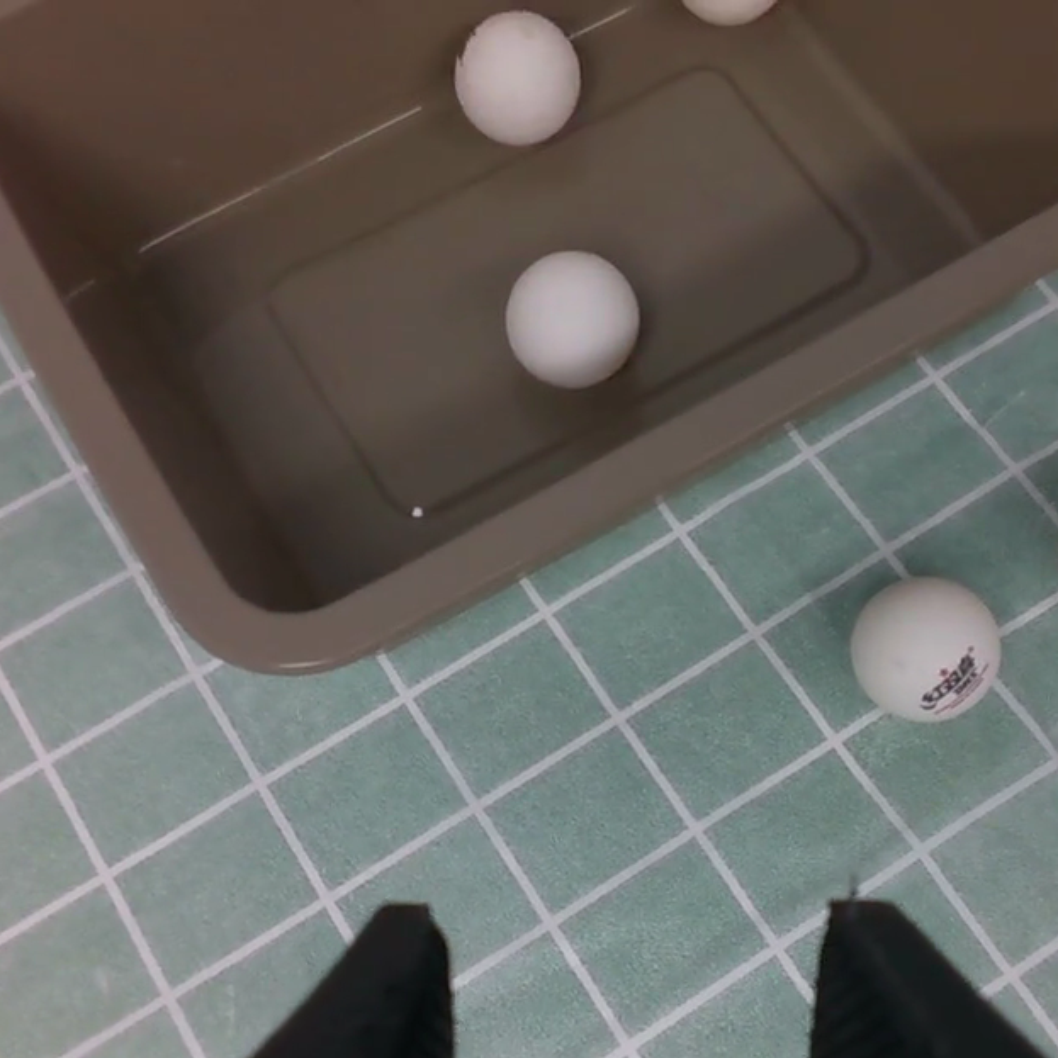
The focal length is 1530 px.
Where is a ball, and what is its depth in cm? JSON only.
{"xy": [926, 630], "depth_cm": 40.9}
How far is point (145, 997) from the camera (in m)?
0.414
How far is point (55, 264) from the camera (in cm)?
42.0
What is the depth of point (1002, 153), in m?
0.479
